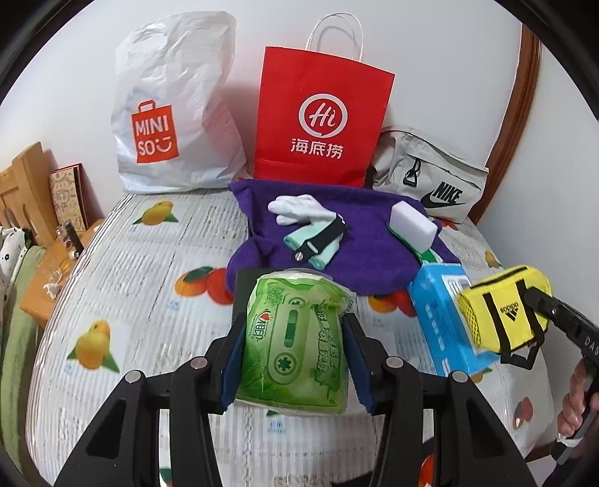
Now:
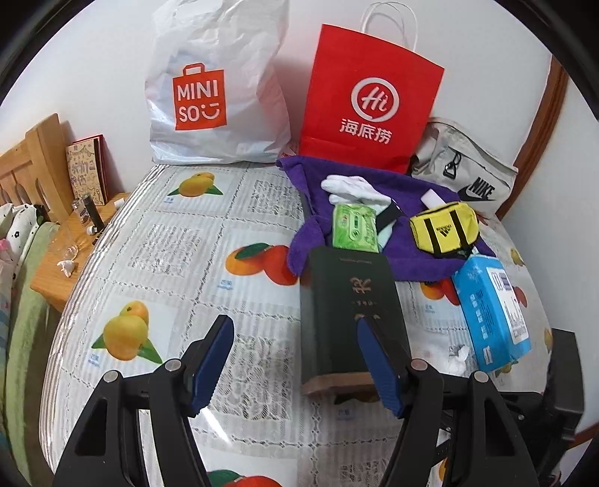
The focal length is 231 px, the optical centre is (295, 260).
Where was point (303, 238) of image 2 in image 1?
[238, 260]
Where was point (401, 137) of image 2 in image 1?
[353, 150]
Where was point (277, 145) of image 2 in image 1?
[231, 171]
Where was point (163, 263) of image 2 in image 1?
[124, 287]
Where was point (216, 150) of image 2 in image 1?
[173, 179]
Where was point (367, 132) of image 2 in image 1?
[318, 148]
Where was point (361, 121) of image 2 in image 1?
[310, 139]
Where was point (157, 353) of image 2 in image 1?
[115, 364]
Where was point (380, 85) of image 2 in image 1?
[327, 101]
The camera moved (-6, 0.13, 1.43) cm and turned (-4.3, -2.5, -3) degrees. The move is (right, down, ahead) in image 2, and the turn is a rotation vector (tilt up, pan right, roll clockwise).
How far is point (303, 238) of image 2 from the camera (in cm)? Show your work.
Same point in image 1: (238, 260)
Lens distortion: small
Without the rotation = (238, 260) rotated by (4.3, 2.5, 3) degrees = (249, 240)
Disparity in x = 249 - 303 = -54 px
Pixels from centre = 249 - 295 = -46 px
Depth = (focal length * move right - pixels from centre * move ahead) / disparity = (231 * (-6) - (-46) * 1.43) / (-54) = (-1386 - (-65.78)) / (-54) = -1320.22 / (-54) = 24.4 cm
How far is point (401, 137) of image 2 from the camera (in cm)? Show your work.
Same point in image 1: (353, 150)
Lens distortion: too large to triangulate
Depth ≈ 35.4 cm
